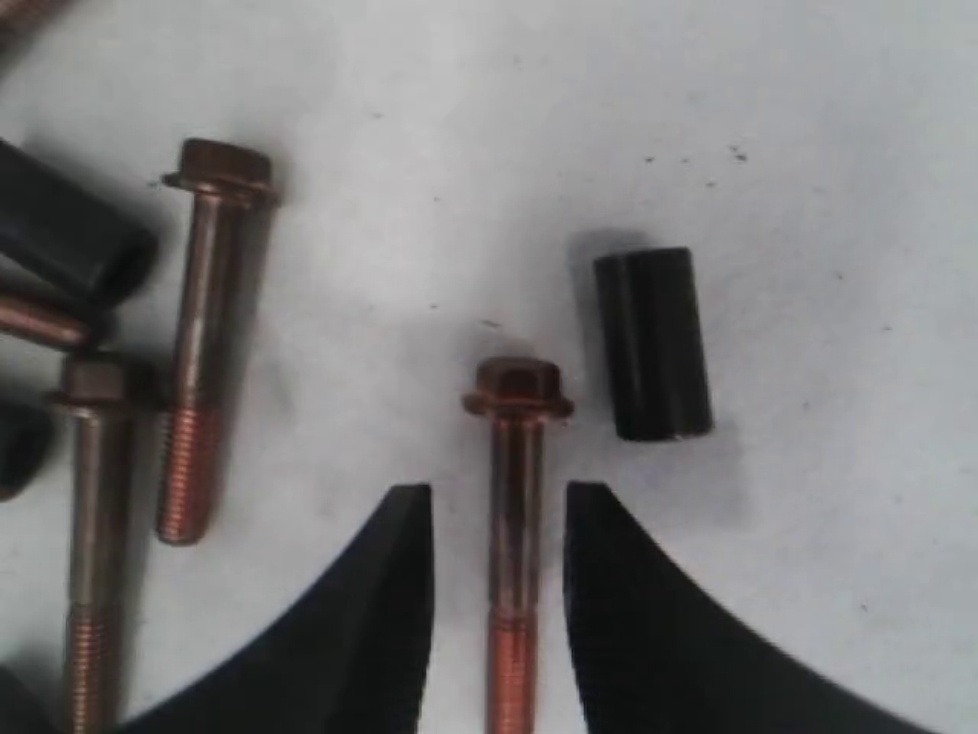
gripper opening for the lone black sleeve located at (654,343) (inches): 0.7
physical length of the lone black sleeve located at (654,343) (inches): 1.3
